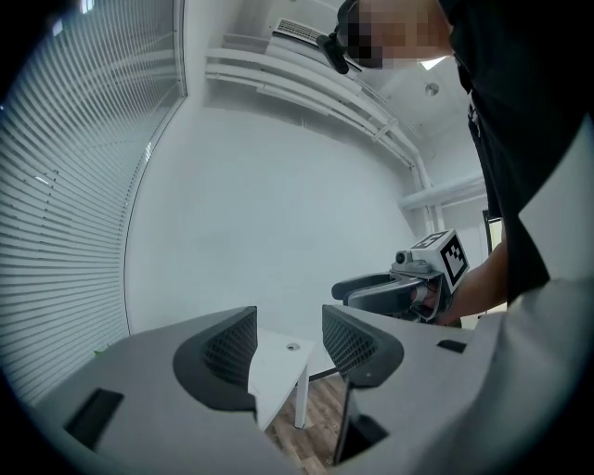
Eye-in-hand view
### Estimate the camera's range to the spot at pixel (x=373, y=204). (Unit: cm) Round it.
159 centimetres

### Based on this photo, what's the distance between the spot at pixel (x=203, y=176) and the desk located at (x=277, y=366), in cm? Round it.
127 centimetres

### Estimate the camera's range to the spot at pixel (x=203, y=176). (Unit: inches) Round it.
36 inches

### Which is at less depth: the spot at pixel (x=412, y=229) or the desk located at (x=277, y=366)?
The desk located at (x=277, y=366)

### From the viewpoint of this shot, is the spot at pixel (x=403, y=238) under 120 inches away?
Yes

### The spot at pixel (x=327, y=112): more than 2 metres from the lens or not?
No

